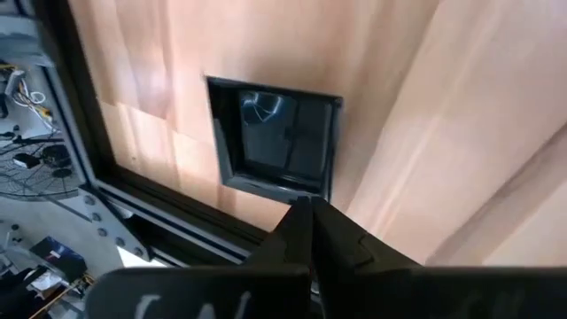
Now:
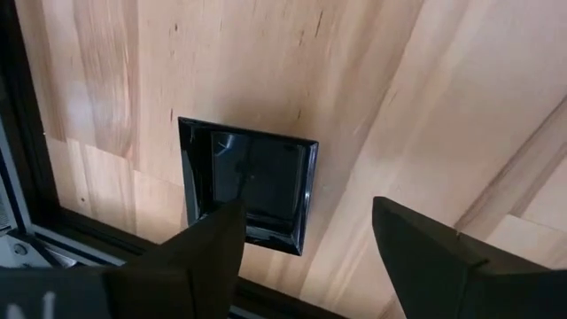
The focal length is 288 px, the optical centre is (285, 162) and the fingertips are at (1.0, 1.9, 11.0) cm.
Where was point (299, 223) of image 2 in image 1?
[327, 183]
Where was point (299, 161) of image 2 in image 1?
[325, 119]
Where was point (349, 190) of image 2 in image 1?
[380, 149]
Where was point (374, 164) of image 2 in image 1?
[407, 121]
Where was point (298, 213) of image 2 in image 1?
[325, 173]
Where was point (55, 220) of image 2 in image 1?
[113, 176]
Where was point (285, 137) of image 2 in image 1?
[311, 94]
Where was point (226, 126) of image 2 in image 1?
[253, 84]
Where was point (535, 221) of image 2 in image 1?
out of view
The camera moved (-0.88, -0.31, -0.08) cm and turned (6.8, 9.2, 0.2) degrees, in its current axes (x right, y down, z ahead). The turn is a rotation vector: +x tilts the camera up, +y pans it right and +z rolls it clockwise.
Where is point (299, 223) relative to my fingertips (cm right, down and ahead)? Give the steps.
Match in image 1: (327, 183)
Lens distortion: small
Without the rotation = (327, 183) rotated by (-6.8, -9.2, -0.2) degrees = (281, 217)
Parallax in x = 281 - 299 = -18 px
Pixels from centre = 281 - 285 = -4 px
Depth = (focal length * move right - pixels from centre * move ahead) / parallax = (288 * (-0.88) - (-4) * (-0.08)) / (-18) = (-253.44 - 0.32) / (-18) = -253.76 / (-18) = 14.1 cm
Right of the camera = (x - centre x) * depth / focal length = (299 - 285) * 14.1 / 288 = 0.7 cm
Down from the camera = (y - centre y) * depth / focal length = (223 - 162) * 14.1 / 288 = 3.0 cm
From the fingertips = (right, down, depth) - fingertips = (0.7, 3.0, 14.1) - (1.0, 1.9, 11.0) = (-0.3, 1.1, 3.1) cm
Would closing now pinch that exact spot? no
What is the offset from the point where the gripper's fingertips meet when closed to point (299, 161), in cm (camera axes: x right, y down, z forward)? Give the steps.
Match in image 1: (325, 119)
Lens distortion: small
Without the rotation = (325, 119) rotated by (-6.8, -9.2, -0.2) degrees = (278, 154)
Parallax in x = 278 - 299 = -21 px
Pixels from centre = 278 - 285 = -7 px
Depth = (focal length * move right - pixels from centre * move ahead) / parallax = (288 * (-0.88) - (-7) * (-0.08)) / (-21) = (-253.44 - 0.56) / (-21) = -254 / (-21) = 12.1 cm
Right of the camera = (x - centre x) * depth / focal length = (299 - 285) * 12.1 / 288 = 0.6 cm
Down from the camera = (y - centre y) * depth / focal length = (161 - 162) * 12.1 / 288 = 0.0 cm
From the fingertips = (right, down, depth) - fingertips = (0.6, 0.0, 12.1) - (1.0, 1.9, 11.0) = (-0.4, -1.9, 1.1) cm
Would closing now pinch that exact spot? no
